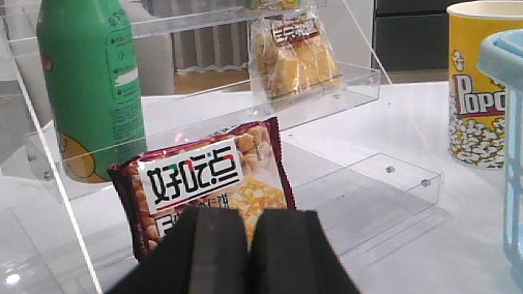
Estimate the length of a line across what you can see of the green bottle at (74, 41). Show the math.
Physical size ≈ 6.4 cm
Endpoints: (39, 46), (133, 34)
Apparent size = √((133 − 39)² + (46 − 34)²) = 95 px
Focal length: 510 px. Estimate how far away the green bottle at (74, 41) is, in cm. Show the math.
Distance from the camera = focal length × physical size ÷ apparent size = 510 × 6.4 ÷ 95 = 34.4 cm
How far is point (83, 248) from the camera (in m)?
0.334
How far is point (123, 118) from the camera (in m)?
0.375
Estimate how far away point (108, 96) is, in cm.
36.3
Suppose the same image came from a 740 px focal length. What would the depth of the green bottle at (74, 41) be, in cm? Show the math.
Distance from the camera = focal length × physical size ÷ apparent size = 740 × 6.4 ÷ 95 = 49.9 cm
